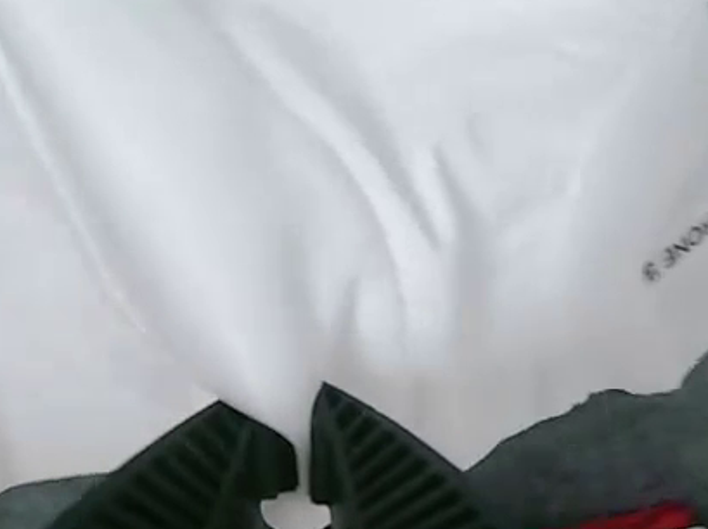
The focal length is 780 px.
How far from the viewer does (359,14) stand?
0.167 metres

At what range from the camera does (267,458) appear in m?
0.118

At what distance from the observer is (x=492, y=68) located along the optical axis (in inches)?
6.85

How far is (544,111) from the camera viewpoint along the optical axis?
177 millimetres

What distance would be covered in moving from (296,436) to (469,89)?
89 millimetres

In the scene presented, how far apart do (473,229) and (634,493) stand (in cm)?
13.2

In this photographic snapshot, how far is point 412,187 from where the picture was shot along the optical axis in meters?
0.172

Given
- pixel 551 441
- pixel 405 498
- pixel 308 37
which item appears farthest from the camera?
pixel 551 441

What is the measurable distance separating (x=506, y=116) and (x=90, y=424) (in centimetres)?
13.1

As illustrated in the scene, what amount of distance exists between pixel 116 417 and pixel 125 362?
0.017 m

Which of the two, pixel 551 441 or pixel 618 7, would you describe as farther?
pixel 551 441

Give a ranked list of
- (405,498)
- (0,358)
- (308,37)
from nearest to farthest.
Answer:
(405,498) < (308,37) < (0,358)

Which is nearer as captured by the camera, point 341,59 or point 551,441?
point 341,59

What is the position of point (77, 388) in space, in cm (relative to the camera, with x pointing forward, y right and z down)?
(20.0, -7.1, 3.2)

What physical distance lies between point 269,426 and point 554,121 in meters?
0.099

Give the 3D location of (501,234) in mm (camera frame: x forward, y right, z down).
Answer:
(178, 34, -7)

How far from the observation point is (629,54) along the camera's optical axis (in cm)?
17.7

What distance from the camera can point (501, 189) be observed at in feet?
0.582

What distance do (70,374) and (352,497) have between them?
0.122 metres

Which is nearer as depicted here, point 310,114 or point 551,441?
point 310,114

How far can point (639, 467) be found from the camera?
25.3 cm

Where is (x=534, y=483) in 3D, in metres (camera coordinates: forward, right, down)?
(0.247, 0.056, 0.069)

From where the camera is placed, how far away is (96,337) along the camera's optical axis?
19.6cm
